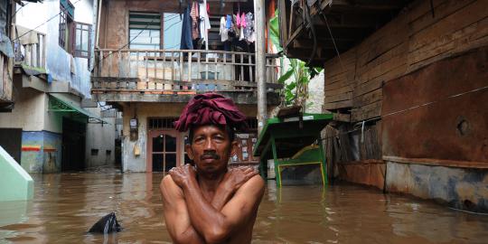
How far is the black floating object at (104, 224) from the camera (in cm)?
394.9
